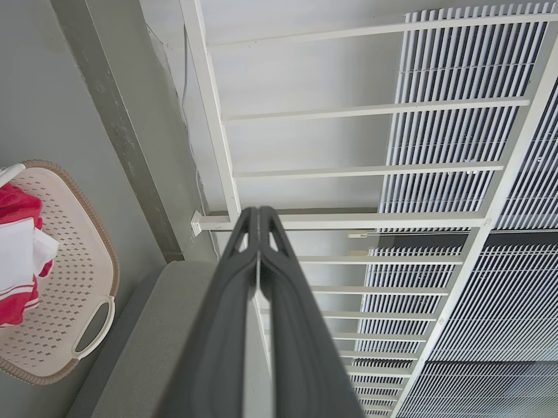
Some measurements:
- lens-to-basket located at [68, 255] distance: 48 cm
- measured distance point [330, 248] to the basket located at [68, 255]: 104 cm
- closer one (point [142, 396], point [329, 139]): point [142, 396]
- point [331, 57] vs point [86, 117] depth delta: 32 cm
- farther from viewpoint point [40, 175] vs point [330, 248]: point [330, 248]
- camera depth of point [107, 38]: 56 cm
